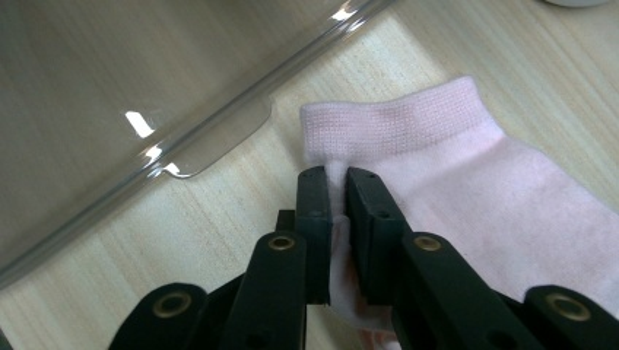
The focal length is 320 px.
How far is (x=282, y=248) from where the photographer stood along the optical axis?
0.212ft

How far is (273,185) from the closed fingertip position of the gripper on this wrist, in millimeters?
22

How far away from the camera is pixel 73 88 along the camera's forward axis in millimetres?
115

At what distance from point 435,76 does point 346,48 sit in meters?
0.035

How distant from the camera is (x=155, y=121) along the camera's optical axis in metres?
0.114

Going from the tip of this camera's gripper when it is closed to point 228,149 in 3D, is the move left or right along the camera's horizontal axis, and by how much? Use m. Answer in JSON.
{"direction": "left", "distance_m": 0.038}

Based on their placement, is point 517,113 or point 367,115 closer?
point 367,115

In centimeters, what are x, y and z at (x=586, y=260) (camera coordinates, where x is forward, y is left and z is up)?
(8.8, -7.8, -2.4)

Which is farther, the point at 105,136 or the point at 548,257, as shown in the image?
the point at 105,136

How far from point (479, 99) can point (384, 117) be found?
0.032 metres

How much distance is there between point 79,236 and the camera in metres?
0.111

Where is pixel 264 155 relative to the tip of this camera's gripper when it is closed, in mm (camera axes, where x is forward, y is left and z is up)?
(2, 25, 13)

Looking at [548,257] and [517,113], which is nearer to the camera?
[548,257]

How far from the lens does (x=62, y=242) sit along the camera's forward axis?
0.110 m

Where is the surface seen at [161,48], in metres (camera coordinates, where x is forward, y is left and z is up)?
(0.117, 0.055, 0.047)

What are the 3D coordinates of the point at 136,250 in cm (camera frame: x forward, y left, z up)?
(11.1, 6.0, -2.7)

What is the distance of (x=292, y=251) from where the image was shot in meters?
0.063

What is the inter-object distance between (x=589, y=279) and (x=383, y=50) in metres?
0.096

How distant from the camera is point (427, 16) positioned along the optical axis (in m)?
0.119

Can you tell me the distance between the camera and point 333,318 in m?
0.109

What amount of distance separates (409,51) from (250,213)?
0.084 meters

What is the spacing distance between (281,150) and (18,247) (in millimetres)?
95

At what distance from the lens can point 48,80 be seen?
0.378 feet

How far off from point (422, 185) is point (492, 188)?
0.067 feet

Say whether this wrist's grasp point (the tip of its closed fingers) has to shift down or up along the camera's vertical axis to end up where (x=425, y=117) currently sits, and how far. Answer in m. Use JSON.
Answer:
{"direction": "up", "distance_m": 0.024}
